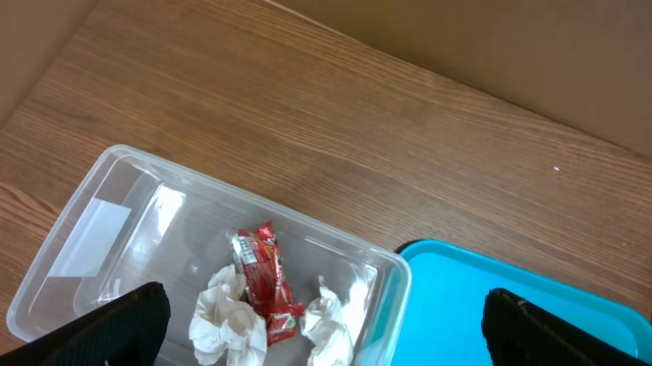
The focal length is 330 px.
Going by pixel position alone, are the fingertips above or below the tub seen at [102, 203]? below
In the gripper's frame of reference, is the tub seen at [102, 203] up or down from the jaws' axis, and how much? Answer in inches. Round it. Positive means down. 4
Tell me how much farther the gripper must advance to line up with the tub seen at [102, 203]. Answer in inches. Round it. 9
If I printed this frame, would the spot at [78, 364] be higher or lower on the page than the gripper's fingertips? lower
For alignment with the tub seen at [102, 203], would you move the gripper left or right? left
